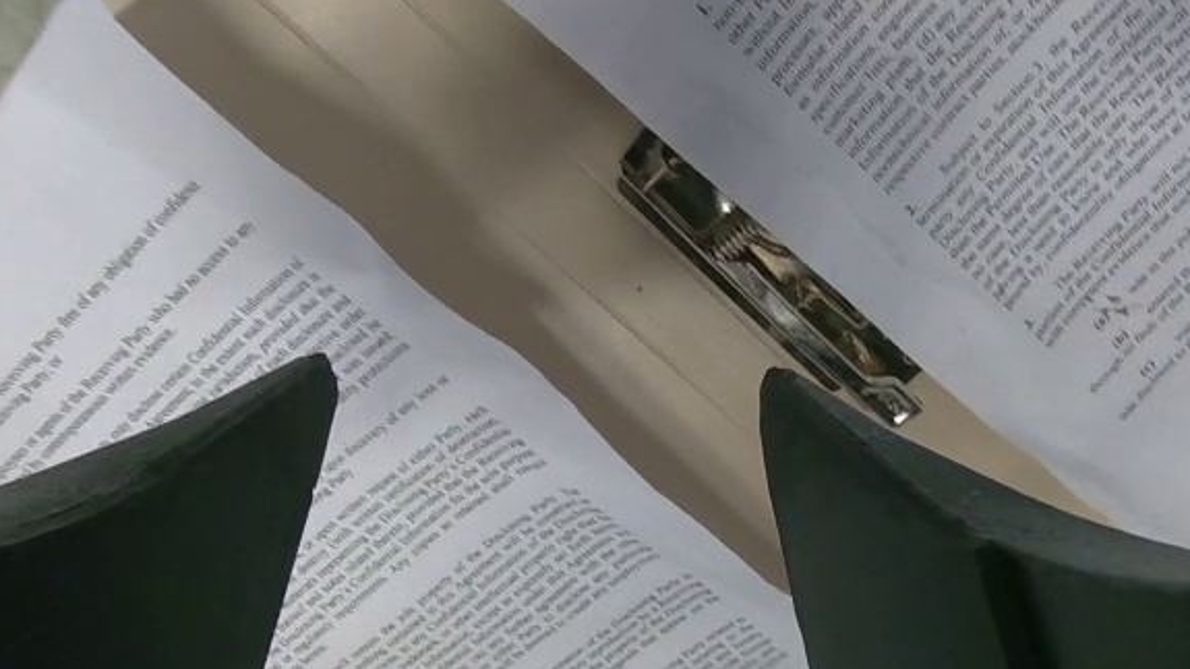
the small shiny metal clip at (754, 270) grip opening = 2 centimetres
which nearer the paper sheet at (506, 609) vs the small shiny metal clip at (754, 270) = The small shiny metal clip
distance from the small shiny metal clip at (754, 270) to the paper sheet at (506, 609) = 12 centimetres
